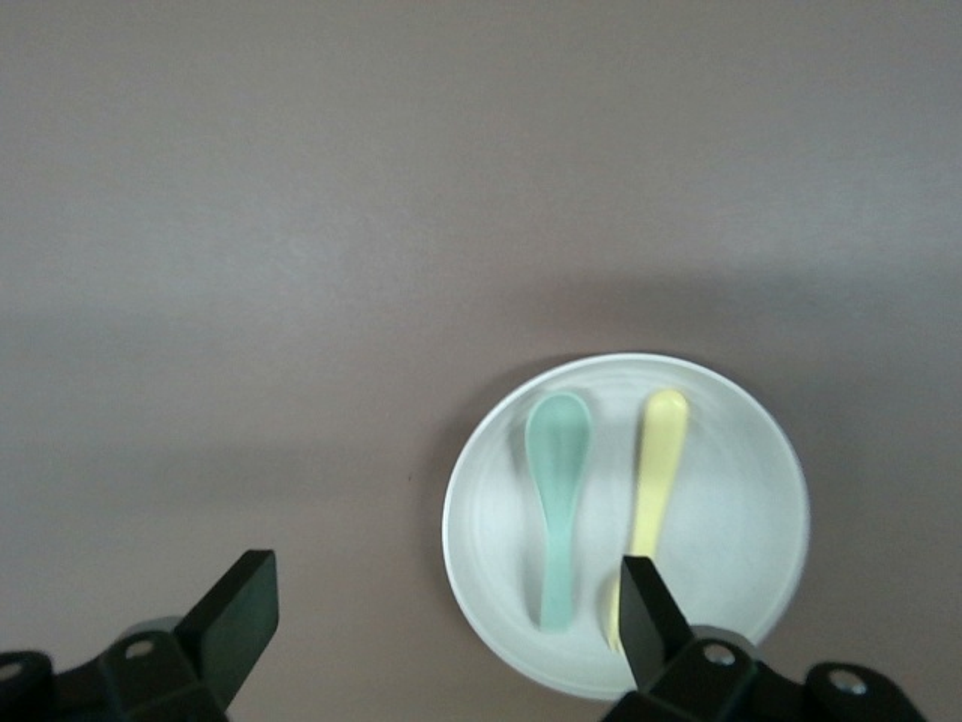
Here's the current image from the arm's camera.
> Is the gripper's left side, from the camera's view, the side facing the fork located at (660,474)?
no
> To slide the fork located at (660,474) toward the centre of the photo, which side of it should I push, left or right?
right
